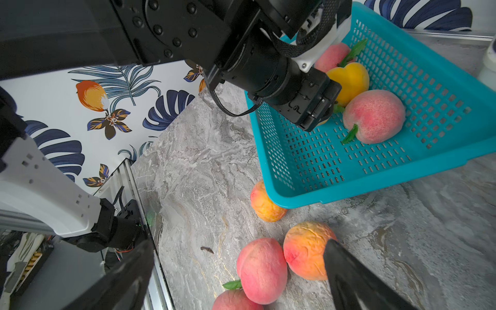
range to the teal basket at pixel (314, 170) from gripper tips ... 27.4 cm
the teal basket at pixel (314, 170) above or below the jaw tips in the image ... above
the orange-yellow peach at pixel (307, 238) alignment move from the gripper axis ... right: 8.6 cm / down: 10.7 cm
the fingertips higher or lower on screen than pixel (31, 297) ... higher
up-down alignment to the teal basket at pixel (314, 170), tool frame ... down: 8.9 cm
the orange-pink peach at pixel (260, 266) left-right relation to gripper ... right
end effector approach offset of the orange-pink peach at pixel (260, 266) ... 7.9 cm
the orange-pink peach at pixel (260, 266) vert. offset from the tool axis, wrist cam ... down: 14.1 cm
